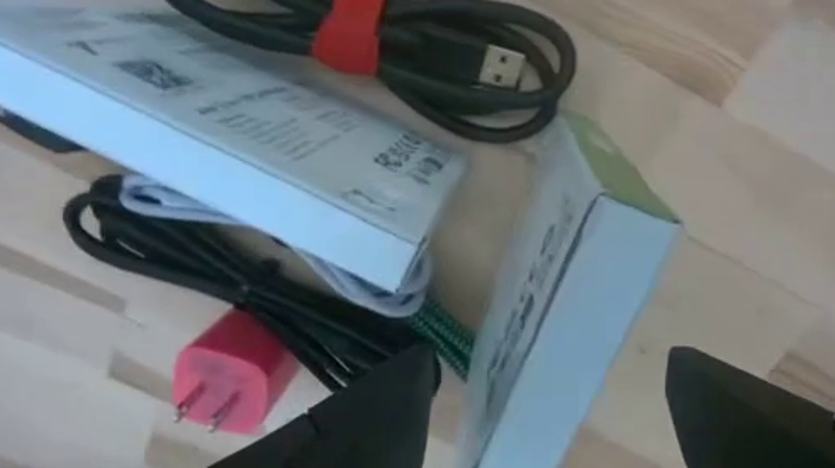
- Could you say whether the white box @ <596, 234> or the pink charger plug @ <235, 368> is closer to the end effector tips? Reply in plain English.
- The closer one is the white box.
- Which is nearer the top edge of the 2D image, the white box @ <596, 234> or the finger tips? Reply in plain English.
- The white box @ <596, 234> is nearer the top of the 2D image than the finger tips.
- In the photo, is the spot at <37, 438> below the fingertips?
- Yes.
